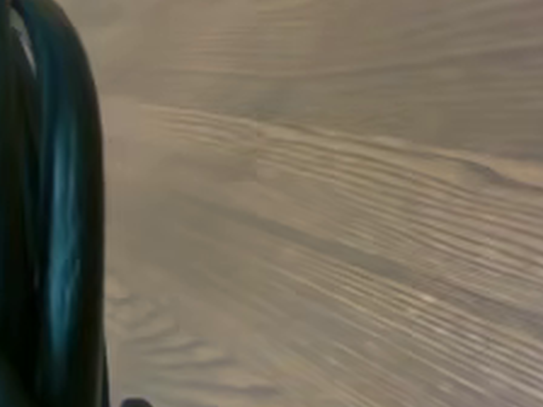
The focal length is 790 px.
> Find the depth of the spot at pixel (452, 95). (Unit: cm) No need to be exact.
49cm
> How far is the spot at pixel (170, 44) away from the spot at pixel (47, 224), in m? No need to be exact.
0.72m
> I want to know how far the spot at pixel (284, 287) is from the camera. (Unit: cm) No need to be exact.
50cm
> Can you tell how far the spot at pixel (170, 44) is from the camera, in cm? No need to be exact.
78cm
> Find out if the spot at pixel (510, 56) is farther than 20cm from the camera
Yes
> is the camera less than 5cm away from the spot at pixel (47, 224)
No
